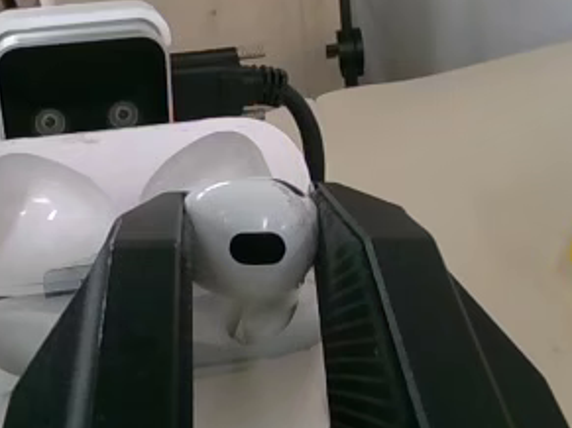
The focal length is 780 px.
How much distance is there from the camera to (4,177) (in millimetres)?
112

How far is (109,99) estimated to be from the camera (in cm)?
19.9

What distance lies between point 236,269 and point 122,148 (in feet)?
0.11

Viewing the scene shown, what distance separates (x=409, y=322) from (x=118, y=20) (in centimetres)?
14.6

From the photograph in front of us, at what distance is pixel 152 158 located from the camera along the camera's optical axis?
115 millimetres

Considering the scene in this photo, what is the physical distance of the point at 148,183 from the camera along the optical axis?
11.5cm

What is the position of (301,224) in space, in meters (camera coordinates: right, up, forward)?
(0.002, -0.001, 0.094)

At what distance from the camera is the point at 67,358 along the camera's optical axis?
65 millimetres

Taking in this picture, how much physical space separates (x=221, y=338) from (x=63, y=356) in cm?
4.1

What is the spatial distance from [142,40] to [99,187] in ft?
0.29

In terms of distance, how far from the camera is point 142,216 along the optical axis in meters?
0.09

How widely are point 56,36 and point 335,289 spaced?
0.13 metres

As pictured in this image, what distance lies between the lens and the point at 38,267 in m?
0.11

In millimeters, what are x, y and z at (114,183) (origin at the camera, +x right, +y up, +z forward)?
(-26, 5, 115)

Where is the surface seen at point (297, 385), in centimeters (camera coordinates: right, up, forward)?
(0.1, -2.4, 11.1)

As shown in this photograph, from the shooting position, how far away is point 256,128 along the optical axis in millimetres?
114

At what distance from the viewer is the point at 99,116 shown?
0.20m
